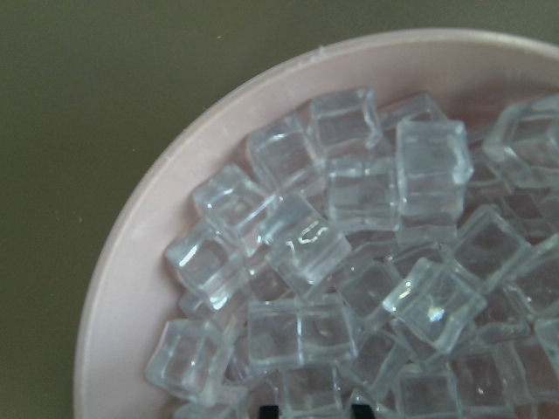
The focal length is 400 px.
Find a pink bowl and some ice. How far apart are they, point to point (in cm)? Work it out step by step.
Pink bowl: pixel (474, 72), depth ~ 12.4 cm
Ice: pixel (307, 248), depth ~ 13.9 cm
Offset across the image ~ 7.5 cm
Depth offset = 13.9 - 12.4 = 1.5 cm
Distance = sqrt(offset across the image**2 + depth offset**2) = sqrt(7.5**2 + 1.5**2) = 7.6 cm
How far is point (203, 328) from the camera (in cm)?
14.7
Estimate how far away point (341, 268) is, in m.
0.148
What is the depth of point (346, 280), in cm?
14.9
